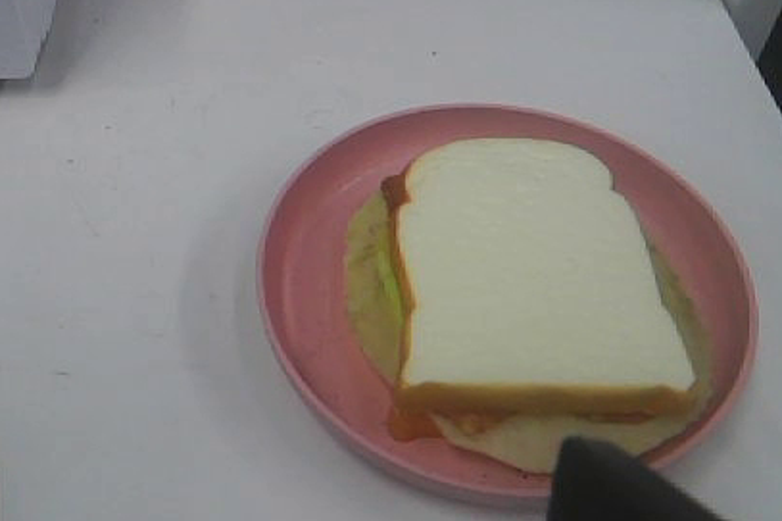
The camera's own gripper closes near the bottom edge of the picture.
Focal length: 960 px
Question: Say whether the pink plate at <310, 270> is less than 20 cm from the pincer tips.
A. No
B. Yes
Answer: A. No

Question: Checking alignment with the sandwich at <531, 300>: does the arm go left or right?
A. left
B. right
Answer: B. right

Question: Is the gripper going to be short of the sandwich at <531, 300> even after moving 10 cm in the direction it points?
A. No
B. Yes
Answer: B. Yes

